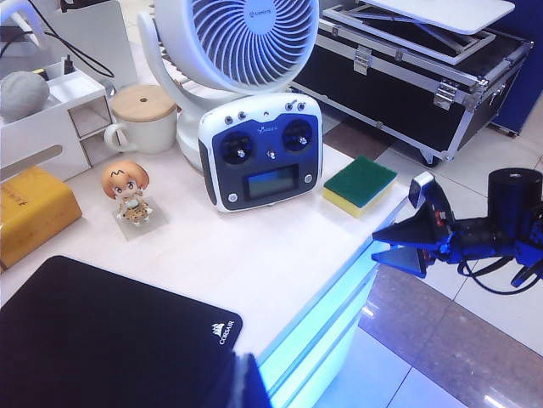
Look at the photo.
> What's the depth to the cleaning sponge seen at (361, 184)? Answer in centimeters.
58.9
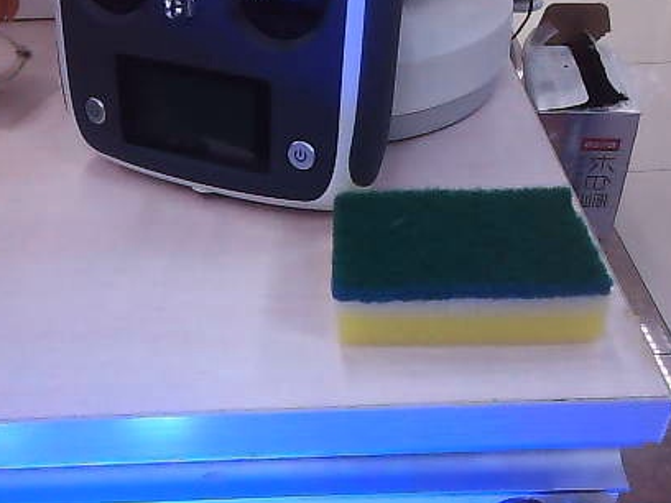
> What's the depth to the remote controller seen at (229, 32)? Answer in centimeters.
33.1
